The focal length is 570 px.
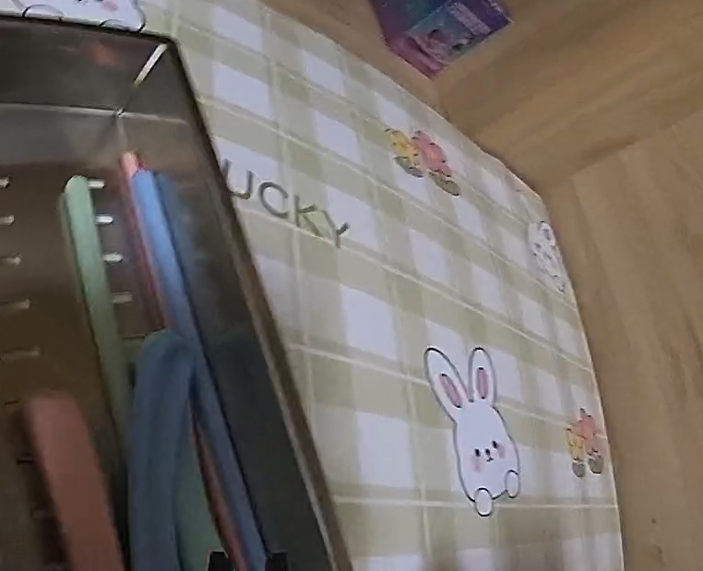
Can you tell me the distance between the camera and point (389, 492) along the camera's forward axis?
0.232m

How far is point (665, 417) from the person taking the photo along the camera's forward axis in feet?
1.436

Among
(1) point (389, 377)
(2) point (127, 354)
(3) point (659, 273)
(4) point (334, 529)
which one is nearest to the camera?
(4) point (334, 529)

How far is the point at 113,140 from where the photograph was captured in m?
0.208

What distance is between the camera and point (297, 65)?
34.0cm

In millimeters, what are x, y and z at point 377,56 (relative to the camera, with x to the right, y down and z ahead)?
(31, -214, 501)

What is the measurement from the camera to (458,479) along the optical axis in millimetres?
272

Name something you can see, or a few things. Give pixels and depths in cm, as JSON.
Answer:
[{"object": "green spoon", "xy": [91, 271], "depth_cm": 17.3}, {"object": "steel tray", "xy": [306, 474], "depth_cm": 15.3}]

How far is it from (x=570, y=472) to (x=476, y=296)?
0.148 m

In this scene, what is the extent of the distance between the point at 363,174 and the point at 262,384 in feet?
0.641

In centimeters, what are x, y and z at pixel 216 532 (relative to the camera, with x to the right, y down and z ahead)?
(-4.0, 7.5, 15.7)

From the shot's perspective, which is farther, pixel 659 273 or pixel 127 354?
pixel 659 273

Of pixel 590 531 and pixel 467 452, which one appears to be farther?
pixel 590 531

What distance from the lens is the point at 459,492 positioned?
269 mm

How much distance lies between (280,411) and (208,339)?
39 mm

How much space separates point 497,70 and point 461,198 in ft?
0.587

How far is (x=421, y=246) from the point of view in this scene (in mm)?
340

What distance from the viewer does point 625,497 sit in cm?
43.9
